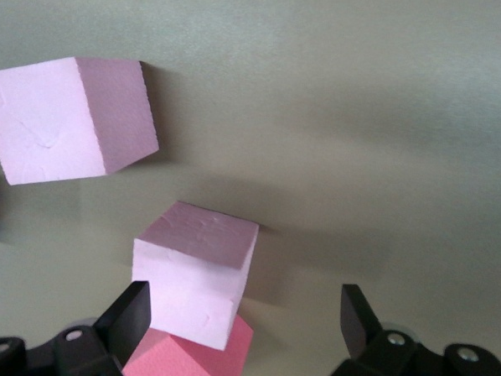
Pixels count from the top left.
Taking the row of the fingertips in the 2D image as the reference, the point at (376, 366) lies below it.
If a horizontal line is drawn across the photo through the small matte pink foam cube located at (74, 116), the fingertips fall below it.
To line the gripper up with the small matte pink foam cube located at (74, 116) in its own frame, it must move 9cm up.
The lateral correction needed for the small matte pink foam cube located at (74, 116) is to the left.
